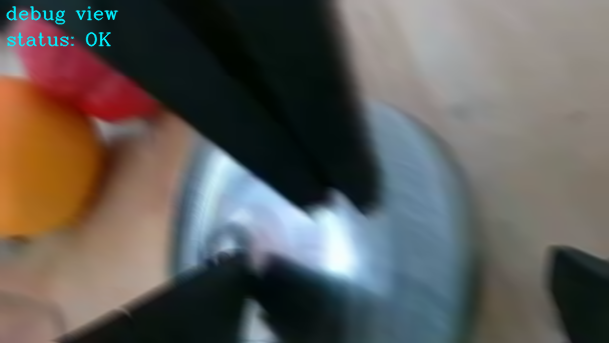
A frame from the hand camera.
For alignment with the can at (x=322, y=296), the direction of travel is left.
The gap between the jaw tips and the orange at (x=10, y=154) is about 7.3 inches.
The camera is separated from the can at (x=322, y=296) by 4.3 inches.
